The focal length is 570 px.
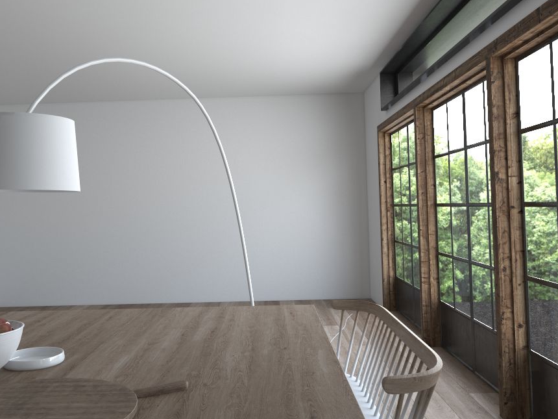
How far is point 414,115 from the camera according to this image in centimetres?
530

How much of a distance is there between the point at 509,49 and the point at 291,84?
164 inches

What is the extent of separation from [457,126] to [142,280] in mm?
4986

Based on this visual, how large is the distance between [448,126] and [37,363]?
3811 millimetres

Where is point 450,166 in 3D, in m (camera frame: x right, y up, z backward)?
(1.42, 0.36, -4.81)

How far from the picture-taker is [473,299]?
439 centimetres

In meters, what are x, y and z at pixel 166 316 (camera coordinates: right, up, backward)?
(-0.58, -0.55, -2.97)

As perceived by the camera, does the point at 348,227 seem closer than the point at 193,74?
No

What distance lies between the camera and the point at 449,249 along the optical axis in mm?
4930

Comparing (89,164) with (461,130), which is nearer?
(461,130)

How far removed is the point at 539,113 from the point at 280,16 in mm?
2252

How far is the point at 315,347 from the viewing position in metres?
2.27

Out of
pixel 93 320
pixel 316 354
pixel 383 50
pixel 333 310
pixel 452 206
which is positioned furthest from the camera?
pixel 333 310

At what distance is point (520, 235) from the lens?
3.50 m

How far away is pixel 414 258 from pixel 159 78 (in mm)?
3539

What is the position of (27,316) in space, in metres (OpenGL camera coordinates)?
(-1.35, -0.57, -3.05)

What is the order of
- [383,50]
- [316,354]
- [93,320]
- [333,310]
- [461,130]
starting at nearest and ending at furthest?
[316,354] < [93,320] < [461,130] < [383,50] < [333,310]

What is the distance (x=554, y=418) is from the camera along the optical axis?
3.22 metres

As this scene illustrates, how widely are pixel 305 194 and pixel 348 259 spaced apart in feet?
3.52

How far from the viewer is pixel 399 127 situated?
655 cm

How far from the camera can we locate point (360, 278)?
8.00 meters

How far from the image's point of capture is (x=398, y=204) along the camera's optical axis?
22.2ft

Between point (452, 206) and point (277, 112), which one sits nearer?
point (452, 206)
